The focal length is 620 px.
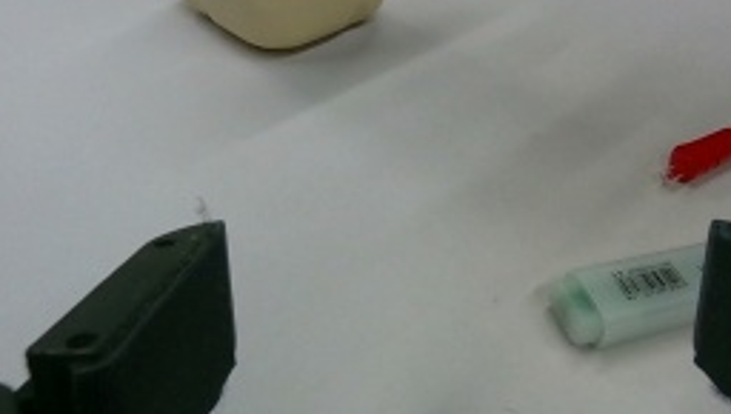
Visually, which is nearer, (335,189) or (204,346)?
(204,346)

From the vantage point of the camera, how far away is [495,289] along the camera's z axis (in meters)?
0.20

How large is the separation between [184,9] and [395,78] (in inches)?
4.41

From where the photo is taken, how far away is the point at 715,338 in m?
0.09

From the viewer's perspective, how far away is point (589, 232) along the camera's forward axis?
22.0cm

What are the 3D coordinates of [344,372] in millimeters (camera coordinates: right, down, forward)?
(-6, 46, 172)

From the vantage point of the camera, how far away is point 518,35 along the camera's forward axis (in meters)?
0.32

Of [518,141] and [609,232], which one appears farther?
[518,141]

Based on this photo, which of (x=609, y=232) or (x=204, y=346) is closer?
(x=204, y=346)

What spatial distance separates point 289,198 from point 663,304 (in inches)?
5.01

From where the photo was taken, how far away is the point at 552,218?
0.22 meters

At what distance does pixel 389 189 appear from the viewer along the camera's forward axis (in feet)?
0.75

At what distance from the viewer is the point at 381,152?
0.24m

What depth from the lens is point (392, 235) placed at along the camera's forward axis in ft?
0.69

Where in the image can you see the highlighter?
(695, 284)

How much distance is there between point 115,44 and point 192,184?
0.10 m

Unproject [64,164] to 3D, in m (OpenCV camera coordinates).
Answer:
(-0.104, -0.015, 0.225)

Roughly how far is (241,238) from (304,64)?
0.11m
